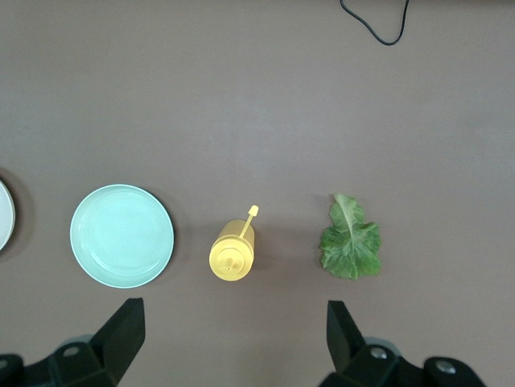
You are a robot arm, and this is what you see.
Which way should I push the yellow squeeze bottle located at (x=231, y=257) to get it closer to the lettuce leaf: left or right, from the camera's view? right
If the image were flipped left-to-right, on which side of the yellow squeeze bottle located at (x=231, y=257) would the lettuce leaf be, left or right? left
